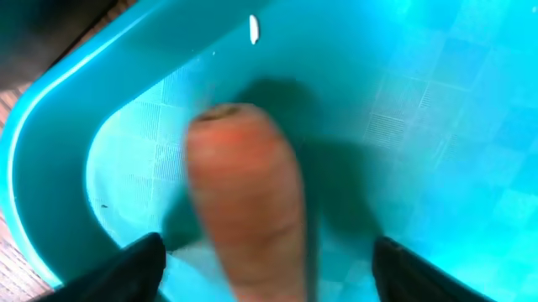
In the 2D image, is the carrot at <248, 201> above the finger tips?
yes
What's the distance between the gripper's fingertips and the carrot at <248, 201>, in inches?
1.2 inches
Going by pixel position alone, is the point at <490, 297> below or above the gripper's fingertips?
below
